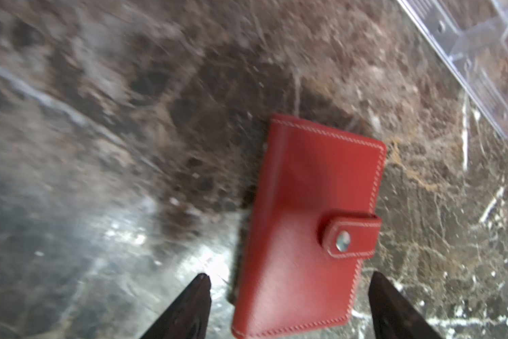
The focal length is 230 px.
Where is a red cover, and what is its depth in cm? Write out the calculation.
Location: (322, 165)
Endpoints: (293, 333), (334, 129)
Apparent size = sqrt((334 - 293)**2 + (333 - 129)**2) = 208 px
Physical size ~ 10.3 cm
Distance = focal length * physical size / apparent size = 230 * 10.3 / 208 = 11.4 cm
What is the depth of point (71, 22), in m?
0.089
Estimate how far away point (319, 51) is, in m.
0.127
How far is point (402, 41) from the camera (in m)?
0.146
